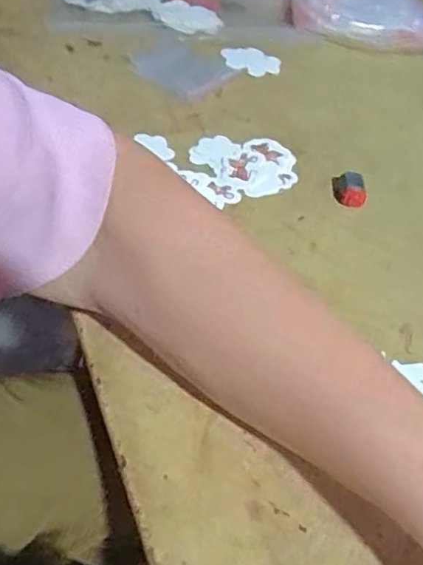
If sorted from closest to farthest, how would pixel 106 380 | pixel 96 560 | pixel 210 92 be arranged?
1. pixel 106 380
2. pixel 96 560
3. pixel 210 92

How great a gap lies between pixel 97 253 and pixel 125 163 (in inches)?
1.74

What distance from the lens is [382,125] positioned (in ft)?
1.812

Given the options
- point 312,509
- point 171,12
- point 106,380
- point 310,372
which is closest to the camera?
point 310,372

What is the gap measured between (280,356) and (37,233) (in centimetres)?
11.9

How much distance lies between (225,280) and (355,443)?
0.085 m

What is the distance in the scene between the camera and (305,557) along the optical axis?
283 mm

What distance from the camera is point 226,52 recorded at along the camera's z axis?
60.4 centimetres

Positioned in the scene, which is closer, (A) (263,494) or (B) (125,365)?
(A) (263,494)

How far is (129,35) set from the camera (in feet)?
1.962

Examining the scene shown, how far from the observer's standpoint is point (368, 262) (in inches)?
16.42

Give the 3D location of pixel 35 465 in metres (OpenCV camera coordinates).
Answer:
(-0.117, 0.122, 0.398)

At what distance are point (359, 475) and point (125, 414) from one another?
0.143 meters

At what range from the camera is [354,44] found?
0.640 m

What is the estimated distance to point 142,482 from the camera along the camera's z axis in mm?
301

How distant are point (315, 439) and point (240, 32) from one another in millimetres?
513

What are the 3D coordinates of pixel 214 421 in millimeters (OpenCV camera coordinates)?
(2, 77, 328)

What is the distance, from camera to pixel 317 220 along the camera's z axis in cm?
44.9

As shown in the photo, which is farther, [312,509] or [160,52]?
[160,52]

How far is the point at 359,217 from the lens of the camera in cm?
45.4

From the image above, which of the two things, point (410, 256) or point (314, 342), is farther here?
point (410, 256)

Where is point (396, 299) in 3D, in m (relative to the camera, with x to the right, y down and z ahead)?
(0.127, 0.011, 0.399)
